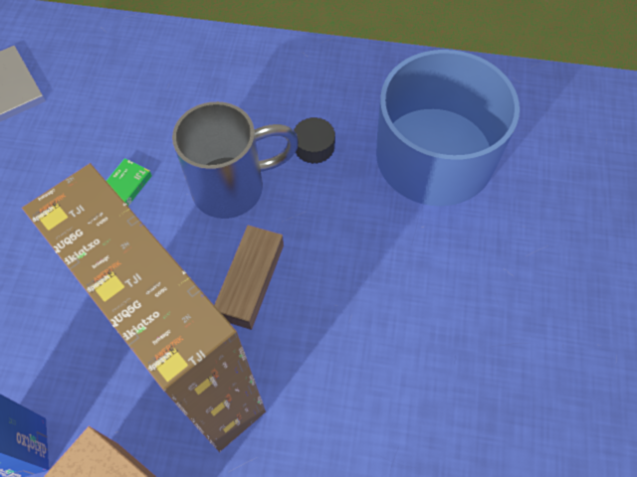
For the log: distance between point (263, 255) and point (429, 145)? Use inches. 7.7
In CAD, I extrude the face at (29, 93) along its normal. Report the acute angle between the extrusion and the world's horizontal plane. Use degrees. 89
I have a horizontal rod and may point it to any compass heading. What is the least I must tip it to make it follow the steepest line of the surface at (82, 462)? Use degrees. 0
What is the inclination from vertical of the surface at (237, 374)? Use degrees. 0
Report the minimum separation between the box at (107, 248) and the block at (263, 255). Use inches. 0.7
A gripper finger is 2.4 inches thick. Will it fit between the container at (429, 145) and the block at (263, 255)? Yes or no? Yes
